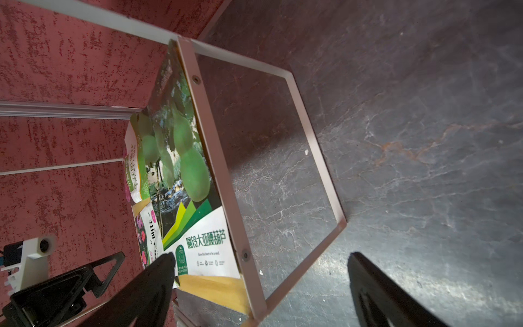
Input: In 3D, how far are the fingertips from the gourd bag @ (184,169)? No need to be exact.
Output: 10 cm
